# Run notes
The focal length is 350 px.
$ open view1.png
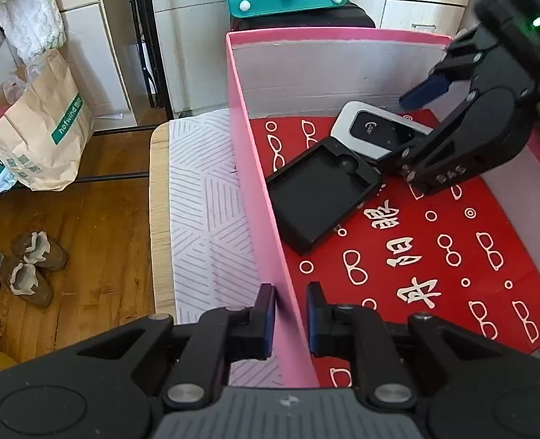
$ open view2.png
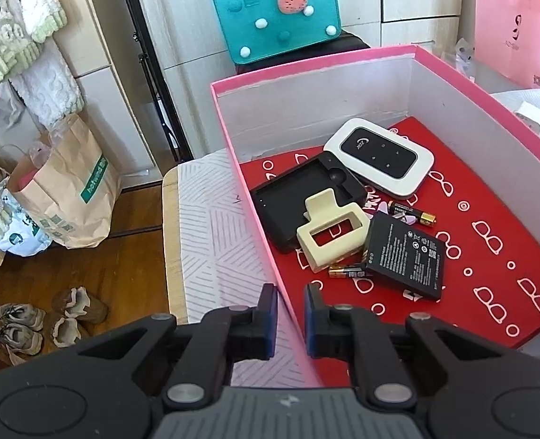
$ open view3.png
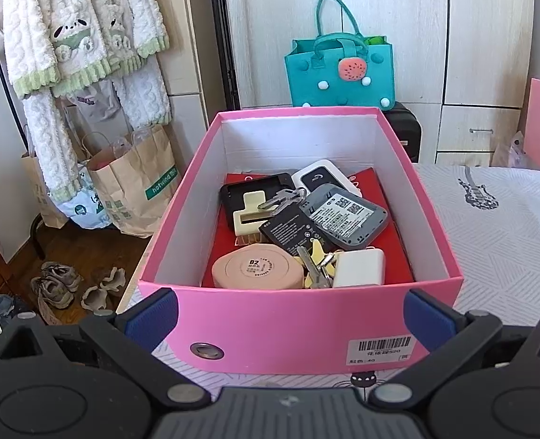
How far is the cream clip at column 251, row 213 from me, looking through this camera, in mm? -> around 382 mm
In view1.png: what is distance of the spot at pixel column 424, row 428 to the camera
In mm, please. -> around 50 mm
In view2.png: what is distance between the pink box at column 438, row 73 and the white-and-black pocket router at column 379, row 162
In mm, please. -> around 104 mm
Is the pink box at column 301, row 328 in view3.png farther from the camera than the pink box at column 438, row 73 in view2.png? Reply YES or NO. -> NO
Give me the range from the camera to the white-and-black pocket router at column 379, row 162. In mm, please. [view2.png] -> around 306 mm
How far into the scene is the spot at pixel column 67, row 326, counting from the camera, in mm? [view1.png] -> around 853 mm
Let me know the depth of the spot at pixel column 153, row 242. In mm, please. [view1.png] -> around 260 mm
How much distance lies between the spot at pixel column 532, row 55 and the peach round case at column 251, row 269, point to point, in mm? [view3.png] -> around 1291 mm
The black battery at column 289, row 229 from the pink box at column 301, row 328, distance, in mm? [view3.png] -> around 149 mm
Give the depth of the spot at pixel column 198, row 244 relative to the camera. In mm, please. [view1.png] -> around 254 mm
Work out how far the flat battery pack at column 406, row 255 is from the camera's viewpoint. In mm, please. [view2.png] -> around 231 mm
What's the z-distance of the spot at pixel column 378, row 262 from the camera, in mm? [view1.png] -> around 241 mm
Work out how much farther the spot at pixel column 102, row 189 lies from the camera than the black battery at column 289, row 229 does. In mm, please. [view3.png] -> around 751 mm
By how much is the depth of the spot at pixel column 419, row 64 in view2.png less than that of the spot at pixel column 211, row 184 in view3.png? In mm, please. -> 96 mm
